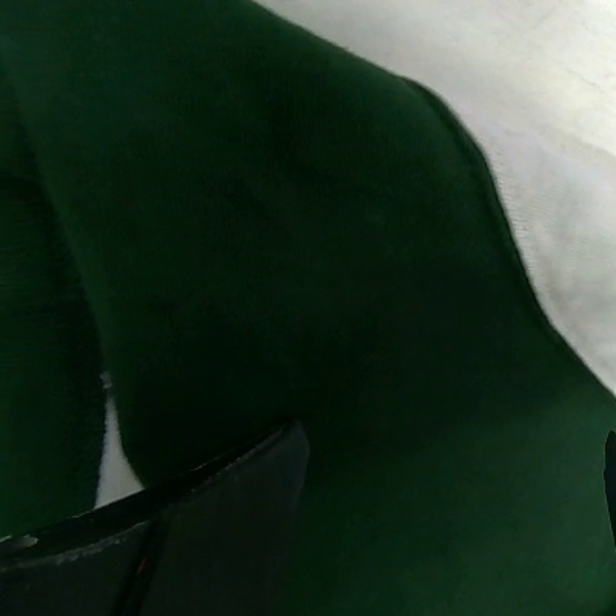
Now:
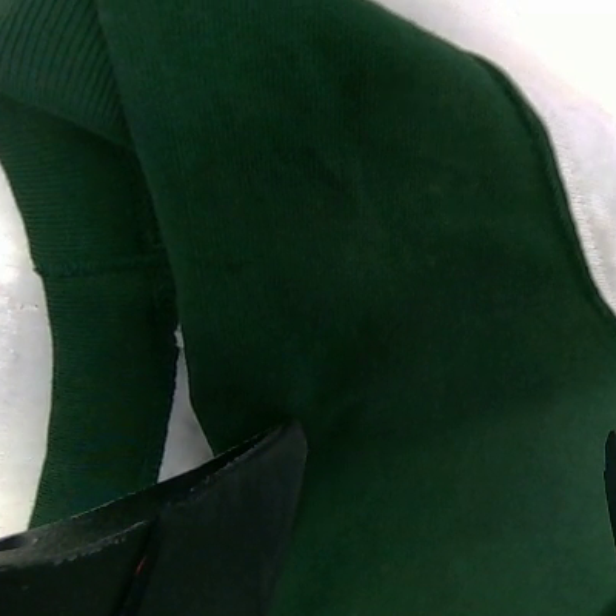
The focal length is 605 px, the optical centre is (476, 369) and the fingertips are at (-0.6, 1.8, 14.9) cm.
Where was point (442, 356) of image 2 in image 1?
[392, 387]
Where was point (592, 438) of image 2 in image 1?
[546, 460]
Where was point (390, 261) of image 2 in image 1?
[329, 292]
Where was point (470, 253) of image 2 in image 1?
[414, 283]
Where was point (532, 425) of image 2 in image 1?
[482, 450]
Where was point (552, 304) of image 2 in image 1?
[500, 332]
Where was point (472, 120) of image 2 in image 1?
[407, 148]
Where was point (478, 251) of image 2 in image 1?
[421, 281]
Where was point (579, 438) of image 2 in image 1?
[534, 461]
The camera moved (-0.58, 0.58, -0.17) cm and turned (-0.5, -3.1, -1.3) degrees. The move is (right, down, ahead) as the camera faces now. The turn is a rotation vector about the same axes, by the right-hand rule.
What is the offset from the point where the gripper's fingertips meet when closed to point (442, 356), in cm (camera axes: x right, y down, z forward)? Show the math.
Match in image 1: (392, 387)
Lens distortion: small
With the camera's turn undone = (392, 387) rotated by (0.5, 3.1, 1.3) degrees = (425, 380)
Disparity in y = 380 - 356 = 24 px
Pixels from centre = 380 - 369 = 11 px
Depth = (focal length * move down - pixels from centre * move ahead) / disparity = (605 * 0.58 - 11 * (-0.17)) / 24 = (350.9 - (-1.87)) / 24 = 352.77 / 24 = 14.7 cm
Right of the camera = (x - centre x) * depth / focal length = (442 - 476) * 14.7 / 605 = -0.8 cm
Down from the camera = (y - centre y) * depth / focal length = (356 - 369) * 14.7 / 605 = -0.3 cm
From the fingertips = (right, down, depth) - fingertips = (-0.8, -0.3, 14.7) - (-0.6, 1.8, 14.9) = (-0.2, -2.1, -0.2) cm
Between the fingers? maybe
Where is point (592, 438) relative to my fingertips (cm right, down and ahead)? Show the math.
Match in image 1: (546, 460)
Lens distortion: small
With the camera's turn undone = (546, 460) rotated by (0.5, 3.1, 1.3) degrees = (577, 457)
Disparity in y = 457 - 438 = 19 px
Pixels from centre = 457 - 369 = 88 px
Depth = (focal length * move down - pixels from centre * move ahead) / disparity = (605 * 0.58 - 88 * (-0.17)) / 19 = (350.9 - (-14.96)) / 19 = 365.86 / 19 = 19.3 cm
Right of the camera = (x - centre x) * depth / focal length = (592 - 476) * 19.3 / 605 = 3.7 cm
Down from the camera = (y - centre y) * depth / focal length = (438 - 369) * 19.3 / 605 = 2.2 cm
From the fingertips = (right, down, depth) - fingertips = (3.7, 2.2, 19.3) - (-0.6, 1.8, 14.9) = (4.3, 0.4, 4.4) cm
Between the fingers? no
